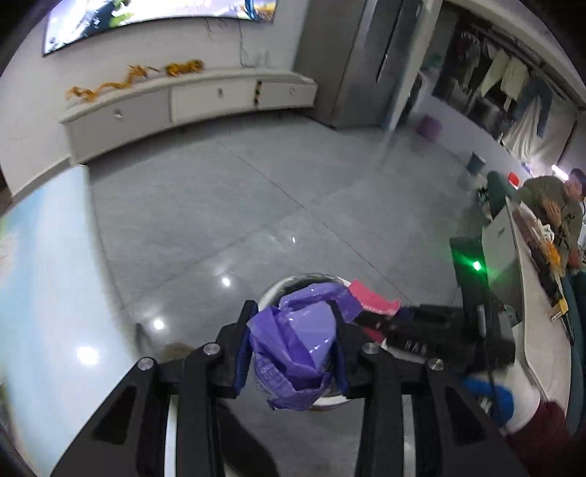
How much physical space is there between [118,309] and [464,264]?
271mm

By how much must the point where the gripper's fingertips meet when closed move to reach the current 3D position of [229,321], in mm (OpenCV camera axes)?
(-171, 174, 463)

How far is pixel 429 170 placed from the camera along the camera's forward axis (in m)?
1.760

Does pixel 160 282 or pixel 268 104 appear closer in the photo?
pixel 160 282

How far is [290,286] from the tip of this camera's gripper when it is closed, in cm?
26.7

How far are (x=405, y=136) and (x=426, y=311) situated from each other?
287.8cm

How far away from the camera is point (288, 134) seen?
1.446 meters

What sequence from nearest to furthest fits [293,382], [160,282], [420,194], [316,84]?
[293,382]
[160,282]
[420,194]
[316,84]

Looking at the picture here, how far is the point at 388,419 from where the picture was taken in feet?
0.149

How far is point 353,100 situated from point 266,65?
78.9cm

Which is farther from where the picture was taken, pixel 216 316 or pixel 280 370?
pixel 216 316

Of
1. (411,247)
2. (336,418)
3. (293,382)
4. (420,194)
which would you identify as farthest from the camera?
(420,194)

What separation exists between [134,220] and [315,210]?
771 millimetres

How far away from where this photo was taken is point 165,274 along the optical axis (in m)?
0.637

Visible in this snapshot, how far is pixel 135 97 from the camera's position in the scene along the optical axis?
0.749 meters

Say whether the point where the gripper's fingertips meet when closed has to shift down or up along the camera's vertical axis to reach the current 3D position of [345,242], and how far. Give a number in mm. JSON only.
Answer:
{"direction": "up", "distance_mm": 55}

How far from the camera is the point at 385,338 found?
17.0cm

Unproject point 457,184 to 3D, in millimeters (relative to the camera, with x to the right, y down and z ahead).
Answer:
(1745, -652, 1804)

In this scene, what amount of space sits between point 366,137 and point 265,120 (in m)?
0.924

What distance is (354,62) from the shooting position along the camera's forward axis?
1230 mm

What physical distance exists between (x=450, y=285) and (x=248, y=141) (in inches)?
54.26

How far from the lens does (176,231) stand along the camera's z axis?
747 millimetres

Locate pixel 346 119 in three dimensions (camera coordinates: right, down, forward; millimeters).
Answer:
(498, -1122, 1707)

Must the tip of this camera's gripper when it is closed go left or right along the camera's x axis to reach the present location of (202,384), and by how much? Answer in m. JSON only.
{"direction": "left", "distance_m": 0.028}

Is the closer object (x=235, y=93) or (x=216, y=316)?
(x=216, y=316)

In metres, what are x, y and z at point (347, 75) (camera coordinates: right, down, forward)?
(0.440, -1.321, 1.325)

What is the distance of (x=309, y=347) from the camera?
8.8 centimetres
